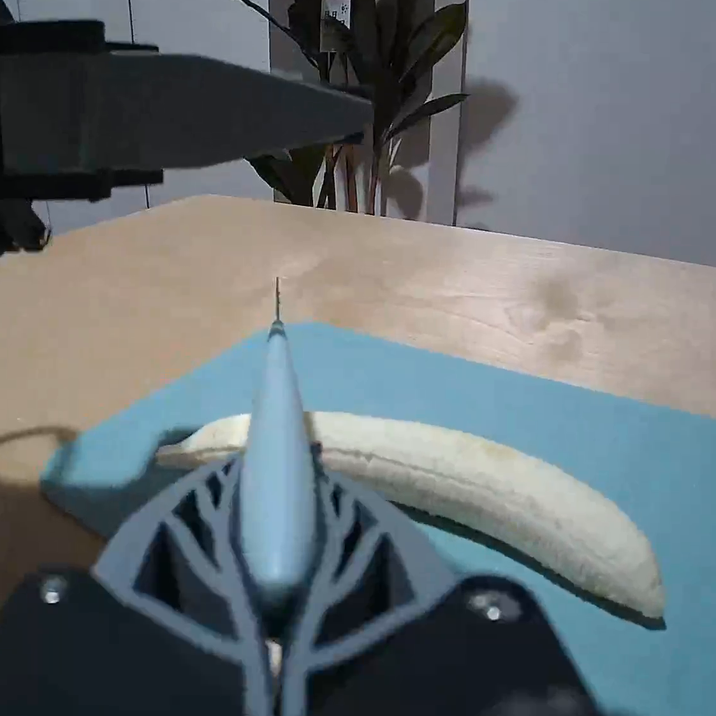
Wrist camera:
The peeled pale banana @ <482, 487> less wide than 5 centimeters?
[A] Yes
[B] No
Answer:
[A] Yes
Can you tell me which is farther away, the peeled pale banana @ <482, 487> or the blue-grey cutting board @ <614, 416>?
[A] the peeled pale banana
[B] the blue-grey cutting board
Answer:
[B] the blue-grey cutting board
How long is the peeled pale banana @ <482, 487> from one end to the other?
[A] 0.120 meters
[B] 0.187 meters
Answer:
[A] 0.120 meters
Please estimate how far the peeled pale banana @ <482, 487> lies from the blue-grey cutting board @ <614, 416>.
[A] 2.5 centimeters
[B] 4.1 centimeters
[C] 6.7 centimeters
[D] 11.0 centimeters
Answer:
[D] 11.0 centimeters
